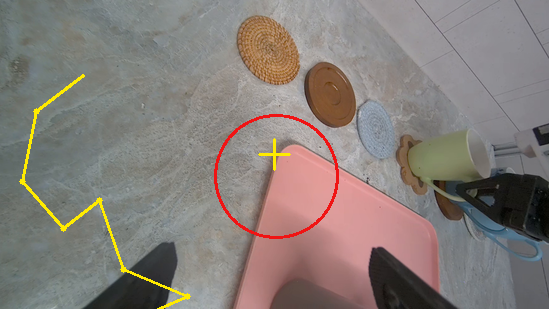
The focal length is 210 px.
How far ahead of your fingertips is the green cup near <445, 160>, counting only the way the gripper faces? Approx. 10.1 inches.
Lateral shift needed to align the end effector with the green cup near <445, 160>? From here, 12.5 inches to the right.
